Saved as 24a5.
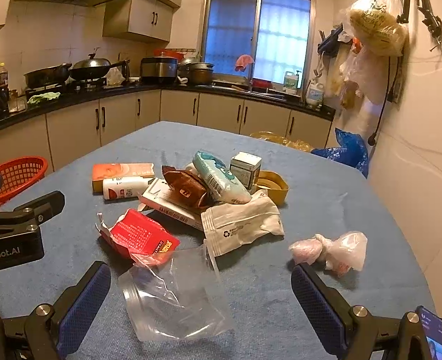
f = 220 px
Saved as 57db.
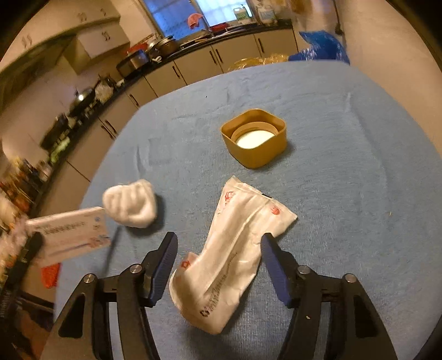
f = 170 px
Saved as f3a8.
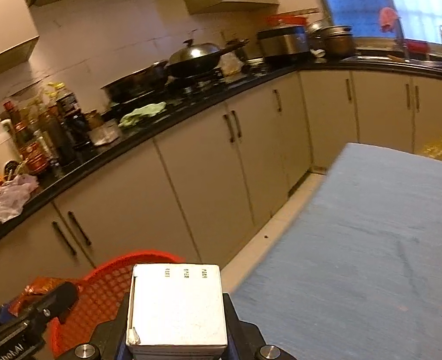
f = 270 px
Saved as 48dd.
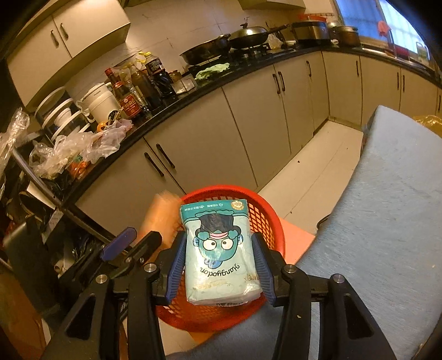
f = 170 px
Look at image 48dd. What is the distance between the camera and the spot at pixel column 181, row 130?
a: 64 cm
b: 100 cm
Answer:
a
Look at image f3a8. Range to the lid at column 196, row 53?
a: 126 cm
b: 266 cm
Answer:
a
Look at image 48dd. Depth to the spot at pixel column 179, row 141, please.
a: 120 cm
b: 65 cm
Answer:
b
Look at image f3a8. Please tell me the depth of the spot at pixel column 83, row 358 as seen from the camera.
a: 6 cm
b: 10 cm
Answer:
a
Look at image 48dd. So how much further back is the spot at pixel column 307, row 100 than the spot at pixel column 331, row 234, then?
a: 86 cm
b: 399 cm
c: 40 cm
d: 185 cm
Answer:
a
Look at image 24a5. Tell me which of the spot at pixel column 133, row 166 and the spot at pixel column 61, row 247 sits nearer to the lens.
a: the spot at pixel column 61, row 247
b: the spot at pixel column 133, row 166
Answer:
a
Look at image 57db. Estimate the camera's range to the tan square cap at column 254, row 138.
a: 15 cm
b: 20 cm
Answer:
b
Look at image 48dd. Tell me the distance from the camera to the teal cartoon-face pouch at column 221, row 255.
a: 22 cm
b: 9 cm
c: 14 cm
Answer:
b
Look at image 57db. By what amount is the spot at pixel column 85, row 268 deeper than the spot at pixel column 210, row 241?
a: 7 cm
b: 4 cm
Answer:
a
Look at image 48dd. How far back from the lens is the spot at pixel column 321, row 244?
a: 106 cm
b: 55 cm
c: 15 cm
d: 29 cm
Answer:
c
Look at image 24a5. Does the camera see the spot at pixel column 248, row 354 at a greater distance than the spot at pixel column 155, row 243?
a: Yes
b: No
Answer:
b
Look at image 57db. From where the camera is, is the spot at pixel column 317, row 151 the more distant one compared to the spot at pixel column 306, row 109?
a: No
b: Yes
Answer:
a
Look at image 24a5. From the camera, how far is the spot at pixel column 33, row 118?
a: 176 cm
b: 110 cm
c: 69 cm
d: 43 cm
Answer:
c
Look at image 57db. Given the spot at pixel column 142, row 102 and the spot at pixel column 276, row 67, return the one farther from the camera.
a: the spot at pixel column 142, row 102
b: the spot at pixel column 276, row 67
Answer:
a
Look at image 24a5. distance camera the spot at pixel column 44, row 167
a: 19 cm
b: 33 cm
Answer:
b
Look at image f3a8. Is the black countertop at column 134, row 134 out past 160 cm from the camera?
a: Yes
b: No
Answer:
b
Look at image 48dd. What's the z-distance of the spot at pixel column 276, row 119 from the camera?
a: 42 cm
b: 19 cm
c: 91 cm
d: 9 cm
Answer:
c
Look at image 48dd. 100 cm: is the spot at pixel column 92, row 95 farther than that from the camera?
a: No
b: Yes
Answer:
a
